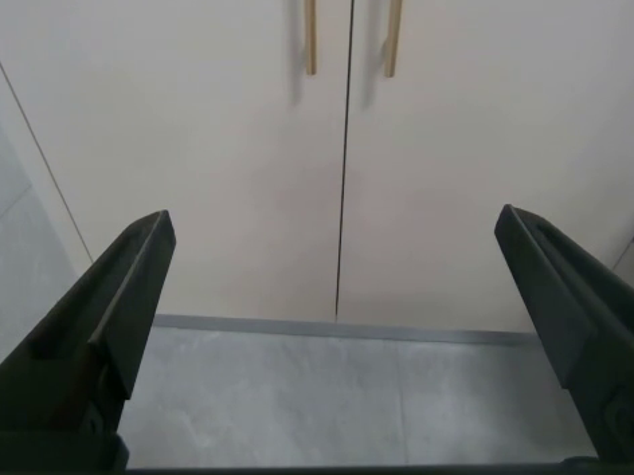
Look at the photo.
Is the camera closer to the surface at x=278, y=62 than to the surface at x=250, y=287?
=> yes
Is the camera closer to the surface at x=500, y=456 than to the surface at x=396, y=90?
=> no
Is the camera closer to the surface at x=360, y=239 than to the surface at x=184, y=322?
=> yes
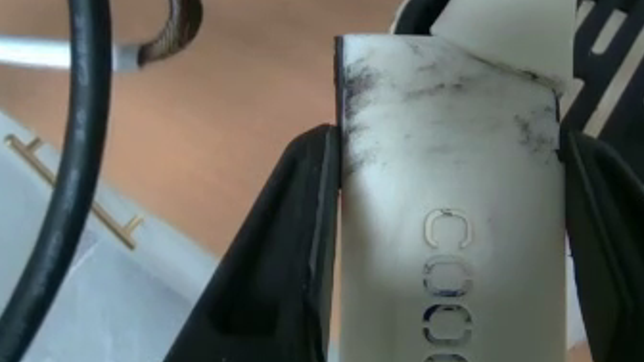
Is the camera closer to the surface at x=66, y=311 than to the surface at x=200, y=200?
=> no
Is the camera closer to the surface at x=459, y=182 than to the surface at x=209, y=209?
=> yes
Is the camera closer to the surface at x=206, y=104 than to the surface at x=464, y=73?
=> no
